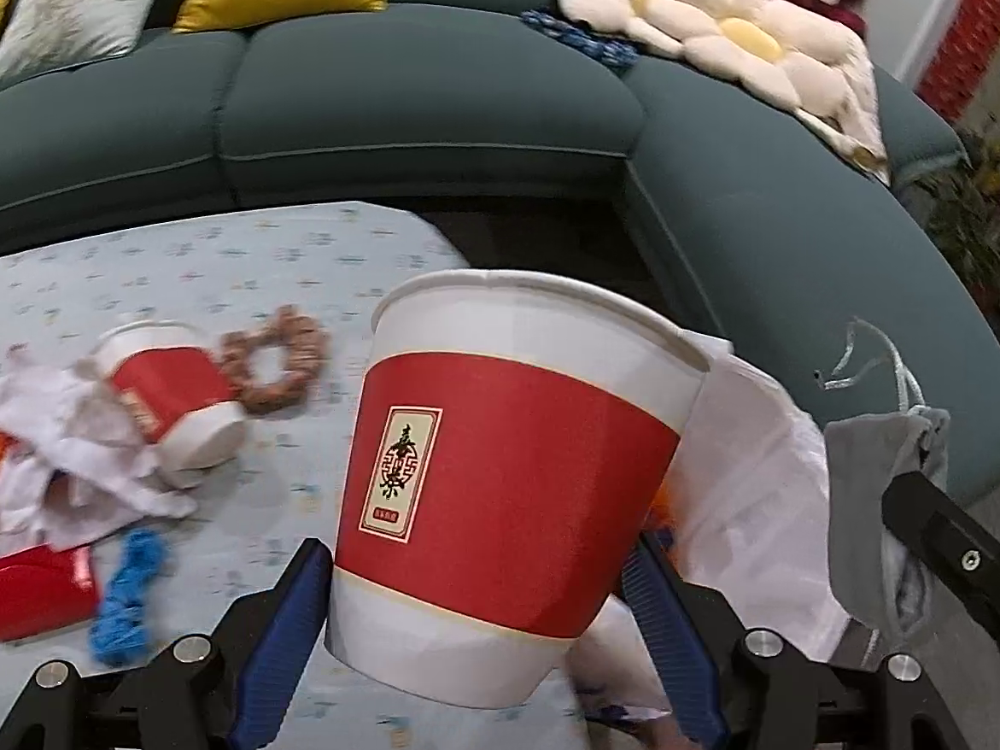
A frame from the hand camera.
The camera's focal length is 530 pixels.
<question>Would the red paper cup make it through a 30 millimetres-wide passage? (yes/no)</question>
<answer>No.</answer>
